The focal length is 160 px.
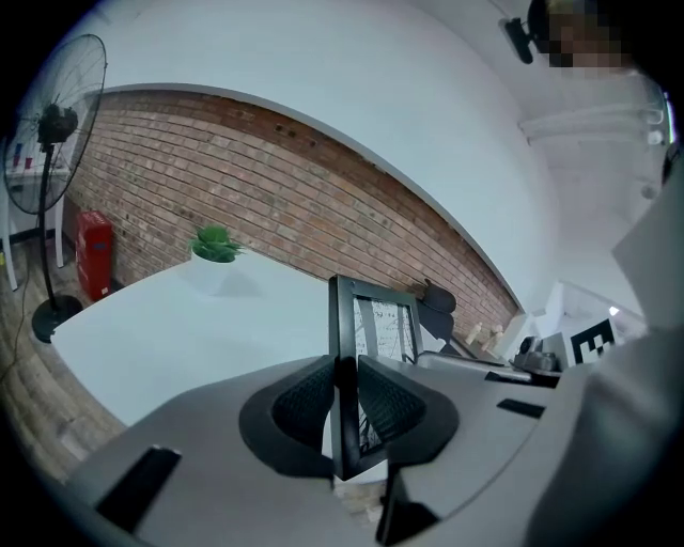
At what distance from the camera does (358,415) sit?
0.098 m

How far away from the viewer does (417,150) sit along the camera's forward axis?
0.647 meters

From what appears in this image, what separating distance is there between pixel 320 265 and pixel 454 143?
1050mm

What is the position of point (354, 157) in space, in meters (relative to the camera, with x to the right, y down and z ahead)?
(0.050, -0.614, 0.730)

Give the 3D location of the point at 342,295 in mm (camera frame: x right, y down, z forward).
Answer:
(-2, 15, 123)

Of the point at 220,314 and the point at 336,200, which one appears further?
the point at 336,200

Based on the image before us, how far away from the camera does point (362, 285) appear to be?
0.135 meters

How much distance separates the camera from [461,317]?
1.281 meters

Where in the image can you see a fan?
(52, 128)

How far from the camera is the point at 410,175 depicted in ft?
2.251

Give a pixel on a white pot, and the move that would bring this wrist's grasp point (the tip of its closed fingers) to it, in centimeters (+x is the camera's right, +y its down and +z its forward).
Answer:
[208, 271], offset (-31.5, -6.2, 19.4)

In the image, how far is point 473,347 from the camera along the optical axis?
110.3 cm

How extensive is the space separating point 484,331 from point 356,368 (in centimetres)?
222.2

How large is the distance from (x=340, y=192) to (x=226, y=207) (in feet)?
1.948

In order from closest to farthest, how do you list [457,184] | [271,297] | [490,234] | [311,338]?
[311,338] < [271,297] < [457,184] < [490,234]

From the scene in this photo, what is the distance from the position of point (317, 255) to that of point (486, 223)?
3.732 feet

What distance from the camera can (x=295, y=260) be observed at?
2.735ft

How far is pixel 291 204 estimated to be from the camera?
74.7 cm
